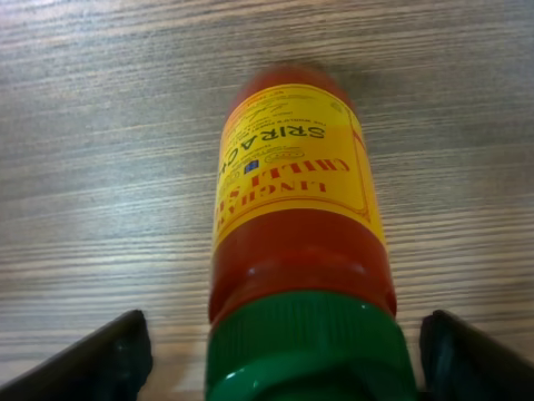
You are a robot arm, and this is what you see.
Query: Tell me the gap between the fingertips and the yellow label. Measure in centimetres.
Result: 3.9
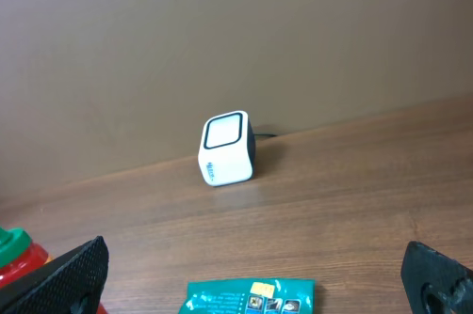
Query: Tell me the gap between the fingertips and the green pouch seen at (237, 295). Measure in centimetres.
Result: 22.0
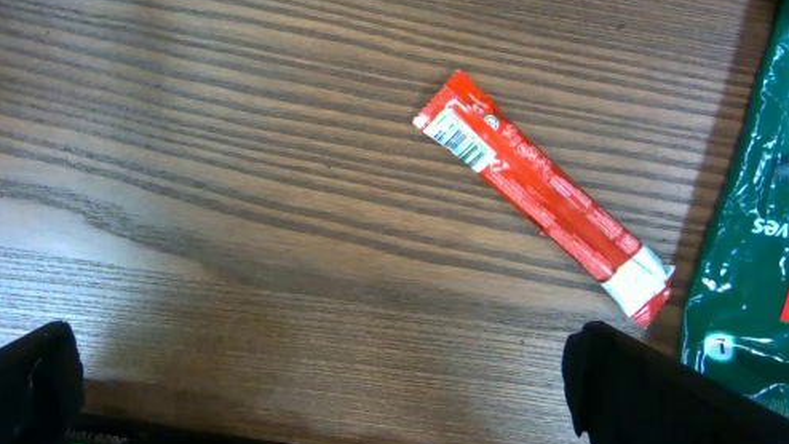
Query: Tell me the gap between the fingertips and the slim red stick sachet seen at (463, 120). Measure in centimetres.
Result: 17.2
